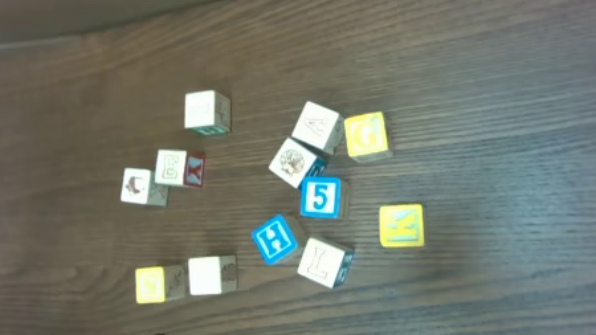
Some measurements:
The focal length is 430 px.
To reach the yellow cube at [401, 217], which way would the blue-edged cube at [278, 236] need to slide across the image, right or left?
Right.
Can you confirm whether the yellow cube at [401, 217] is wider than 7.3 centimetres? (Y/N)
N.
